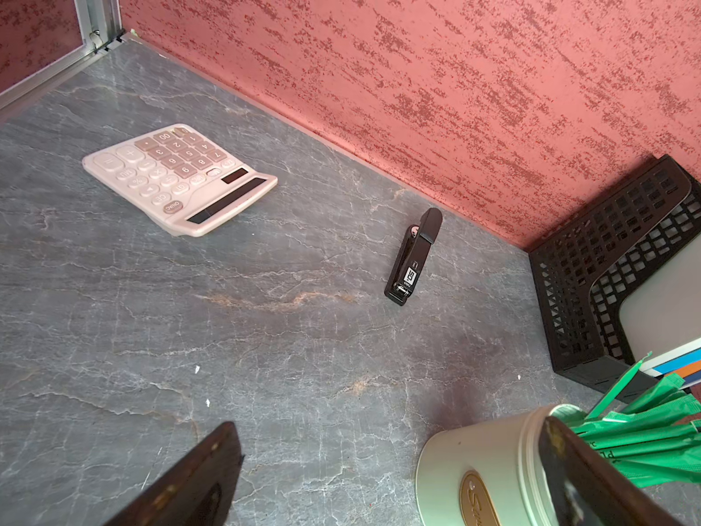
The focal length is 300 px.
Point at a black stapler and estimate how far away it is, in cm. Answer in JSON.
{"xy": [413, 257], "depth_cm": 41.4}
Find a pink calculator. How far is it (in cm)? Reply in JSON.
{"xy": [178, 178], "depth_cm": 31.8}
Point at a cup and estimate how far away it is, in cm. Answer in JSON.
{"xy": [474, 476], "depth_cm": 24.4}
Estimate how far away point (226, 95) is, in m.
0.44
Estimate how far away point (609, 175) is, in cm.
54.7
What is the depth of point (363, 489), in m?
0.28
